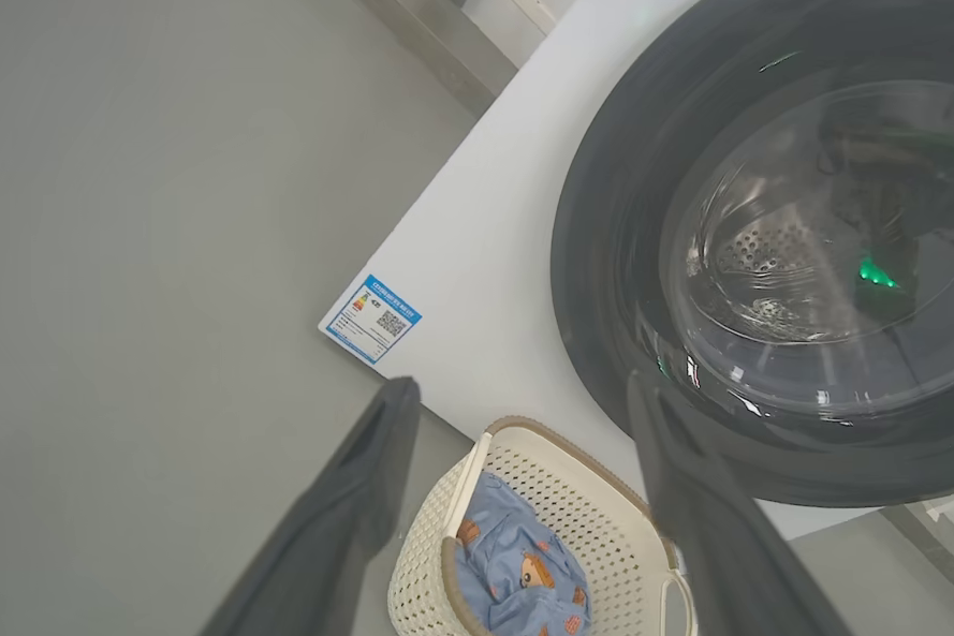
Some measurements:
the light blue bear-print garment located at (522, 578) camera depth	19.2 inches
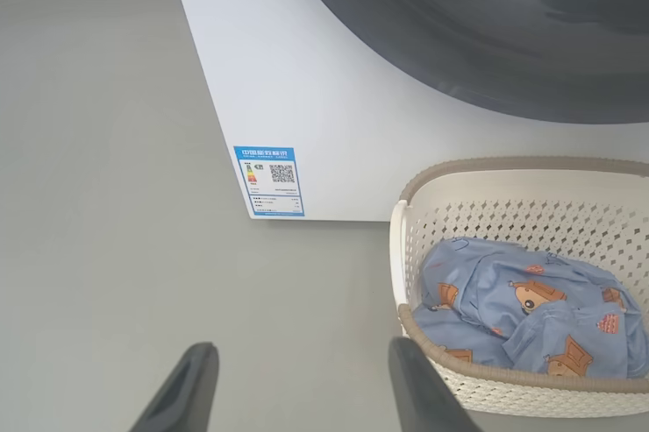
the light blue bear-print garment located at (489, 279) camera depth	15.5 inches
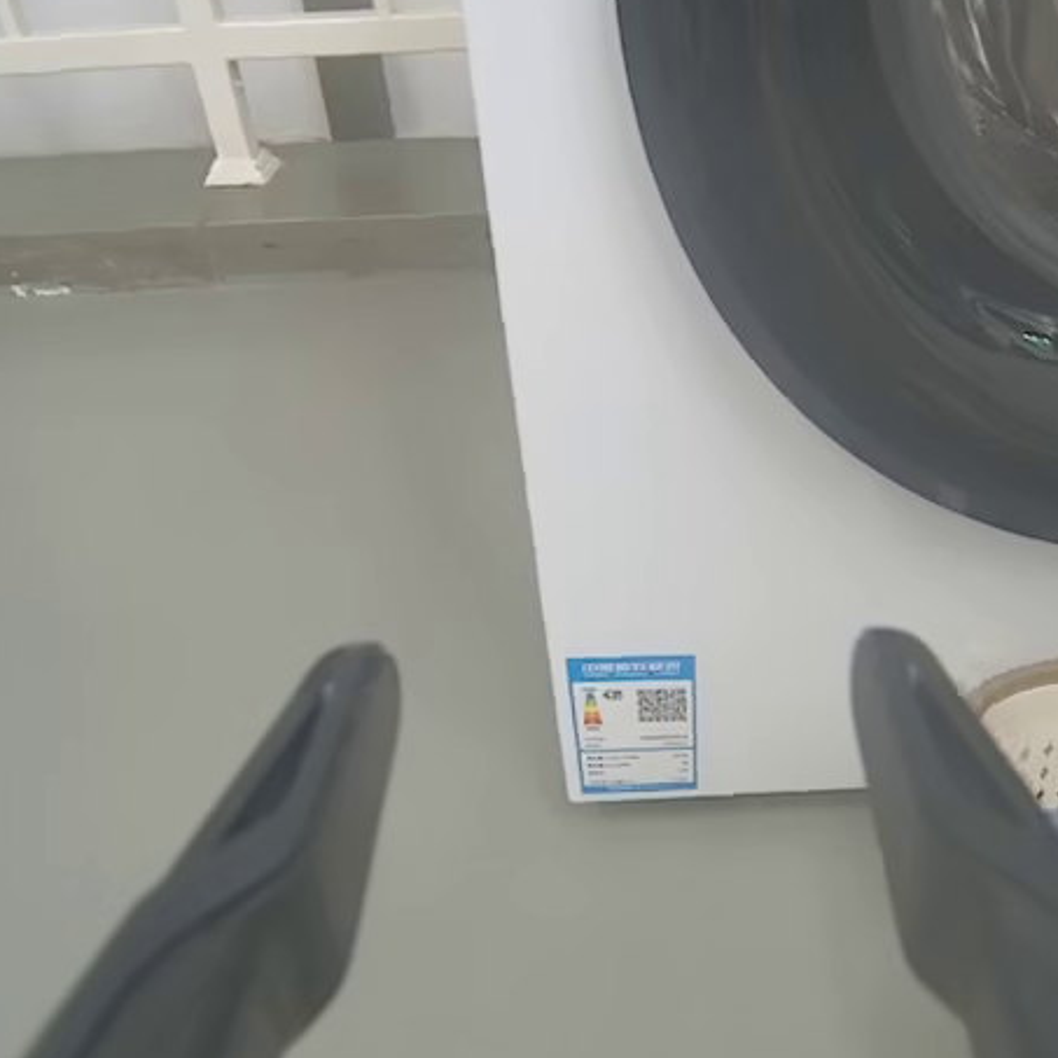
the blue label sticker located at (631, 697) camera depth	22.3 inches
